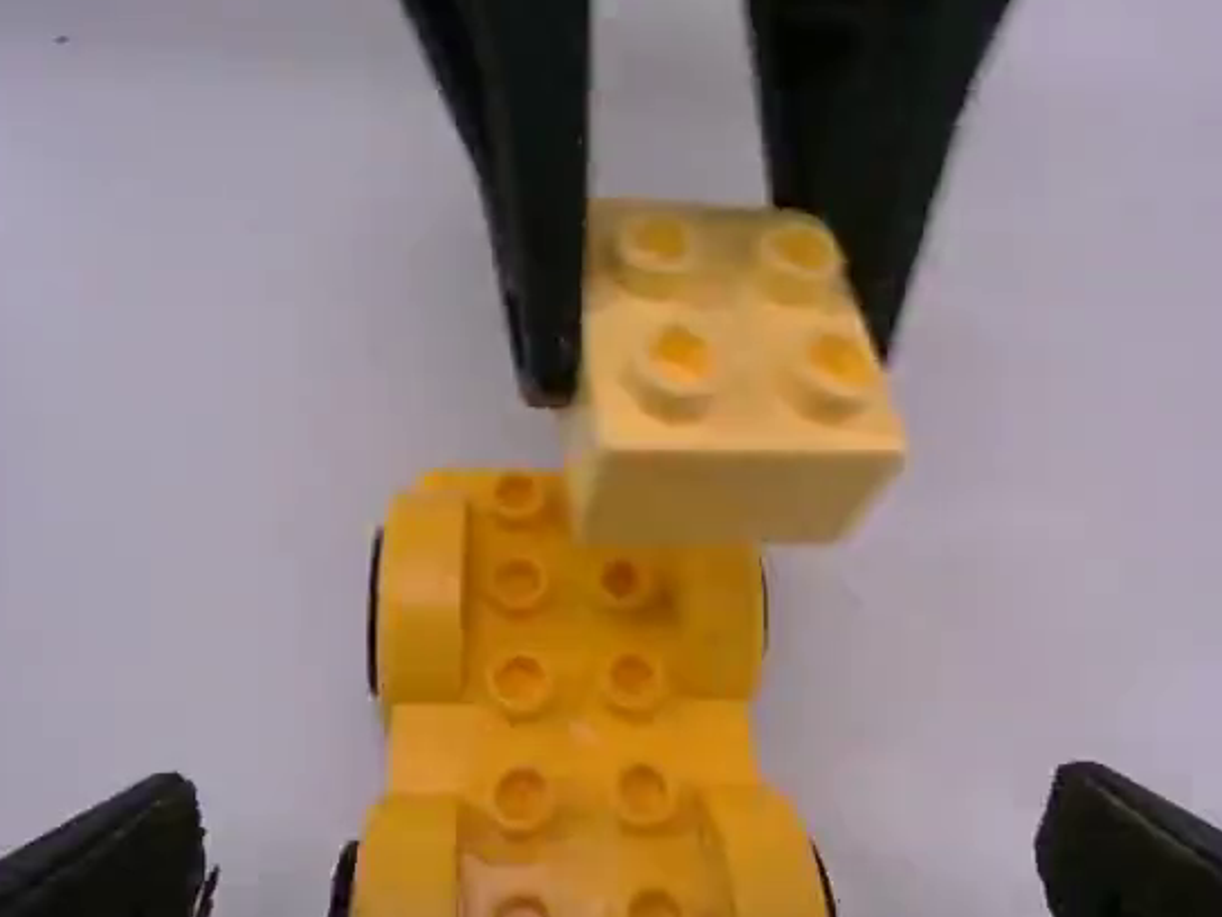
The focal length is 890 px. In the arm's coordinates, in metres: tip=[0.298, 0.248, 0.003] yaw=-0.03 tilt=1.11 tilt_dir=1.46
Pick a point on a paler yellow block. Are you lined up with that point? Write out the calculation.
Paler yellow block: at (731, 416)
Where the gripper would land if it went straight down: (601, 870)
Gap right in the picture ≈ 0.005 m
Gap up in the picture ≈ 0.029 m
Picture right, in the arm's axes = (cos(yaw), sin(yaw)) = (cos(-0.03), sin(-0.03)) = (1.000, -0.030)
Picture up, in the arm's axes = (-sin(yaw), cos(yaw)) = (0.030, 1.000)
Move = gap right * picture right + gap up * picture up = 0.005 * (1.000, -0.030) + 0.029 * (0.030, 1.000) = (0.006, 0.029) m
Target = tip + move = (0.298, 0.248) + (0.006, 0.029) = (0.304, 0.277) m
Length of the move = sqrt(0.006^2 + 0.029^2) = 0.030 m
Lined up (within 0.02 m)? 0.030 >= 0.02, so no
